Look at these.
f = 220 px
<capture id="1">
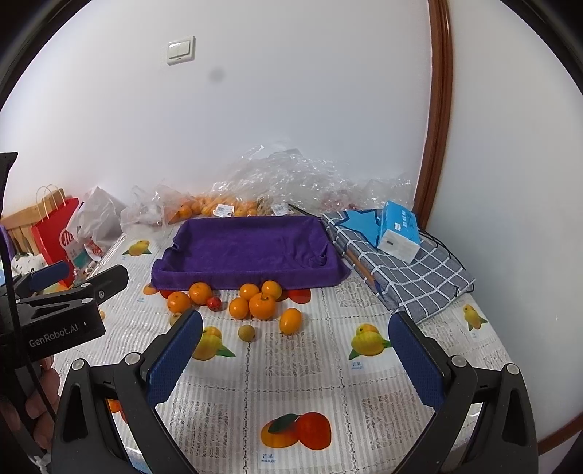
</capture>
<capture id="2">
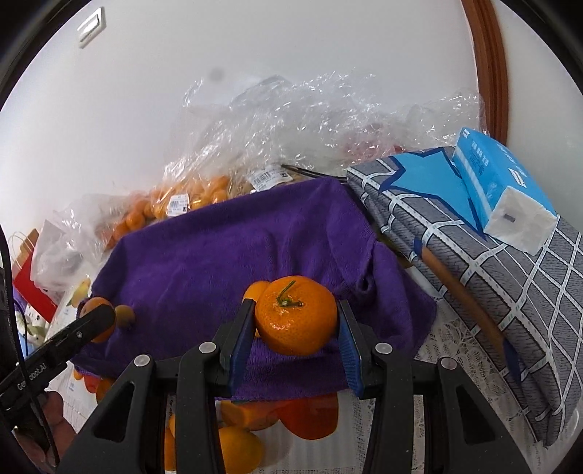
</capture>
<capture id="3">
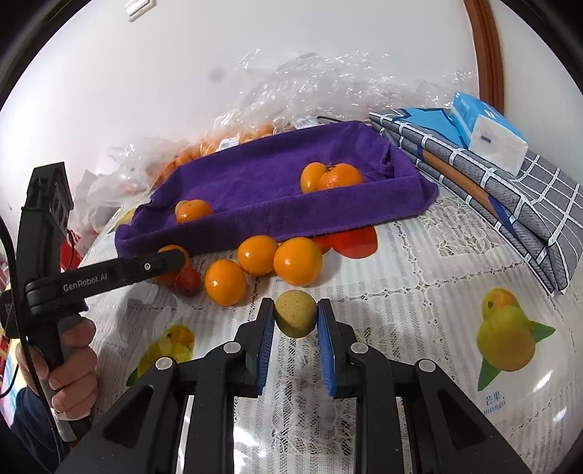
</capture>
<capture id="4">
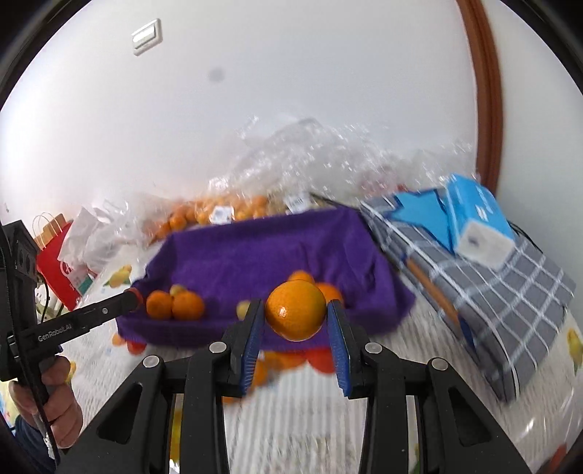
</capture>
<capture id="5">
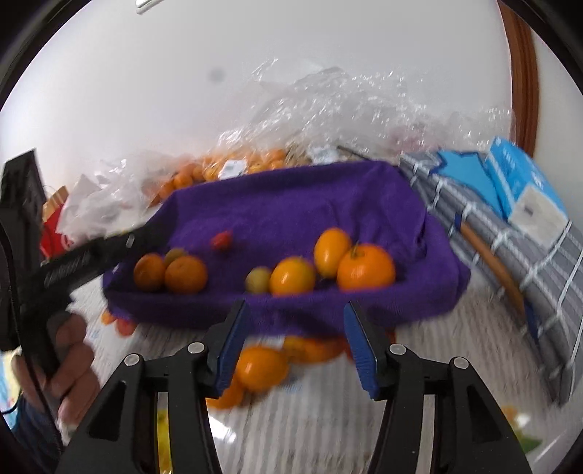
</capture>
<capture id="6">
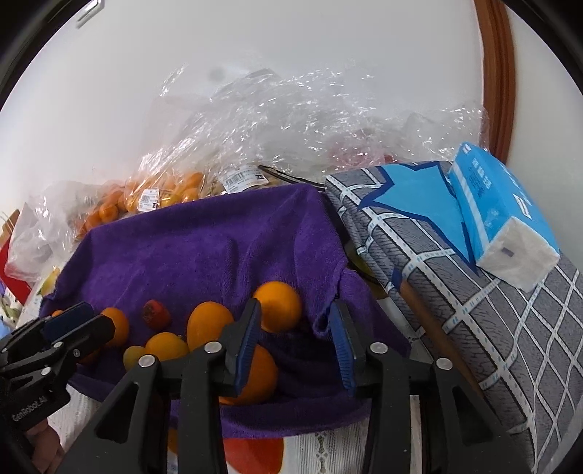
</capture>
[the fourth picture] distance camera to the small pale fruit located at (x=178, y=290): 26.5 cm
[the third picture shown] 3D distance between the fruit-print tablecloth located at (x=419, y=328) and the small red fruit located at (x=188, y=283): 17.6 cm
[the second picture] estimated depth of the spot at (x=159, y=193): 36.1 cm
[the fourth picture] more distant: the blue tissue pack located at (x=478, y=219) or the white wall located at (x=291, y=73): the white wall
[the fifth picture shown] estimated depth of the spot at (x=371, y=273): 14.4 cm
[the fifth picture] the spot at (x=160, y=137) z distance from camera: 42.7 cm
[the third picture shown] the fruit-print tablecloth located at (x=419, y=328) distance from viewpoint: 11.7 cm
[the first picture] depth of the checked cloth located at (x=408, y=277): 40.7 cm
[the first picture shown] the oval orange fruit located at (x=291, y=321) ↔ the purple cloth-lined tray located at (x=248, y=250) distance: 21.5 cm
